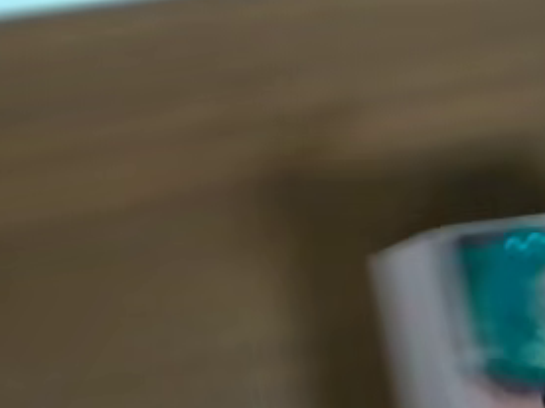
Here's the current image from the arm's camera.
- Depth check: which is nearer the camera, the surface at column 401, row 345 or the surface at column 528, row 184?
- The surface at column 401, row 345.
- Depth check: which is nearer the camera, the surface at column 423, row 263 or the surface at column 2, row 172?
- The surface at column 423, row 263.
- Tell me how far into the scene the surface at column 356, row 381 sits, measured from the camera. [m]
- 0.422 m.
